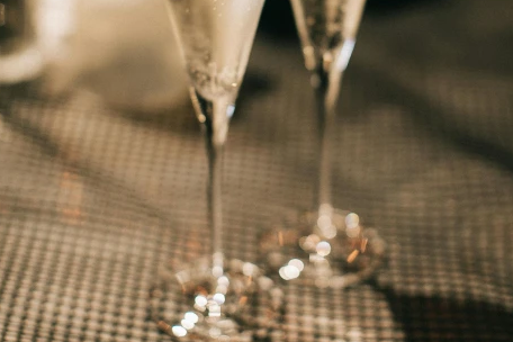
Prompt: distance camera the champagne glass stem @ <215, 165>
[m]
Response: 0.675

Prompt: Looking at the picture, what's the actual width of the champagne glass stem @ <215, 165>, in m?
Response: 0.007

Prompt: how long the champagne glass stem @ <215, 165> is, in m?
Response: 0.082

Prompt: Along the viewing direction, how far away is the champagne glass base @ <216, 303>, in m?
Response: 0.674

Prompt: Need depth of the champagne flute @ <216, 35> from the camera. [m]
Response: 0.628

